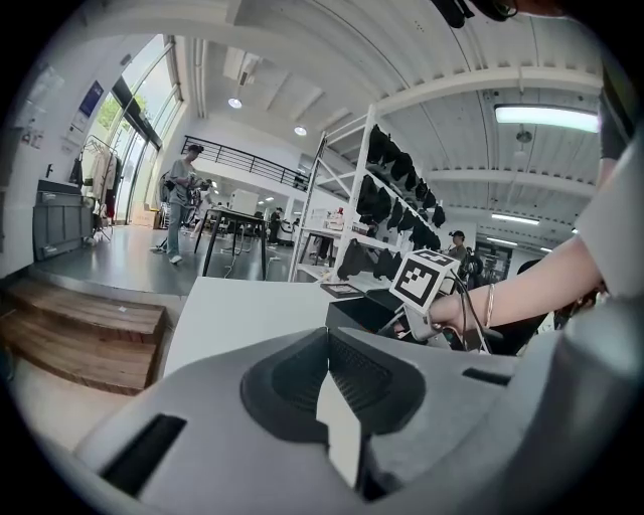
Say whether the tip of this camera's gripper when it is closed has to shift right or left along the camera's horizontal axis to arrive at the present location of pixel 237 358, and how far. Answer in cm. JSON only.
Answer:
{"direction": "left", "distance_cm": 4.7}

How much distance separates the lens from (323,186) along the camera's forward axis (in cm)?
135.7

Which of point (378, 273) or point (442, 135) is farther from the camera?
point (442, 135)

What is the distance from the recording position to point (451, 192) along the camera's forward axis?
2.888 metres

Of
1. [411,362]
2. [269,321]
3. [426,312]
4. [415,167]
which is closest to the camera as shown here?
[411,362]

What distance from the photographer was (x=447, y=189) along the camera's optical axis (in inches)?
111.23

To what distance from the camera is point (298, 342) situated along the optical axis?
77 mm

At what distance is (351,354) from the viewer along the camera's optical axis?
7.8 cm

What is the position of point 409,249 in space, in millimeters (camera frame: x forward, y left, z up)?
(2472, -1503, 88)

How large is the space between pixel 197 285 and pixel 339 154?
5.317 ft

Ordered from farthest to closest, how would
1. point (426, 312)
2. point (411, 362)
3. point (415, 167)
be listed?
point (415, 167), point (426, 312), point (411, 362)

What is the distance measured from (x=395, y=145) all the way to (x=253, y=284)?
1304 mm

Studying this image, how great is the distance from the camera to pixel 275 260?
309.3 cm

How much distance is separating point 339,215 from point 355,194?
7.90 inches

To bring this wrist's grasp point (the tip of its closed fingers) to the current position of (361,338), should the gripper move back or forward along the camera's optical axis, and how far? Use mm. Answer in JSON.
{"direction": "back", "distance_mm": 27}

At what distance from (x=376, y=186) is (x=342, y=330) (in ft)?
3.585

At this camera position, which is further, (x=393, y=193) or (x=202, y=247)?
(x=202, y=247)

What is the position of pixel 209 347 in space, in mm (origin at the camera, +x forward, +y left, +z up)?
(172, 169, -138)

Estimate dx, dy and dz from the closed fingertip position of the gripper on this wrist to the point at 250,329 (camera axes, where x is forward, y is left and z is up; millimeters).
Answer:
(136, 144, -84)

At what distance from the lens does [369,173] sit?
92.1 centimetres

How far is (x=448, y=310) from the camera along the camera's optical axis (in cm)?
16.3

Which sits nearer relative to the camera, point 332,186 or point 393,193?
point 393,193

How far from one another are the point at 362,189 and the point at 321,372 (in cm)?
93.1

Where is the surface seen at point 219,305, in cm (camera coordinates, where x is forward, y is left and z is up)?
(28.7, 22.9, -11.1)

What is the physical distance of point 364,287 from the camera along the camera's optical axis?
112.0 cm

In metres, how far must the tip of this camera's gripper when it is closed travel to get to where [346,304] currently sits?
0.255

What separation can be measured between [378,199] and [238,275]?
1.769 metres
